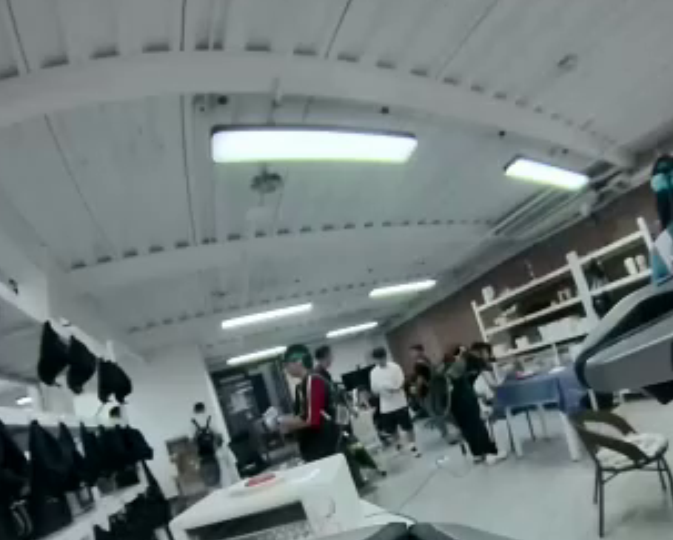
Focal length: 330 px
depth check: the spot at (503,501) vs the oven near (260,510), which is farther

The spot at (503,501).

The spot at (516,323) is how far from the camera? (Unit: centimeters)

456 centimeters.

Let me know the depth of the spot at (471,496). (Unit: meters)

2.19 meters.

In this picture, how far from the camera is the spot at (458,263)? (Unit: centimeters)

526 centimeters.

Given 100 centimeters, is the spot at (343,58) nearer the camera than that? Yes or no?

No.

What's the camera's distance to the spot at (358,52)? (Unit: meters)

1.88 meters.

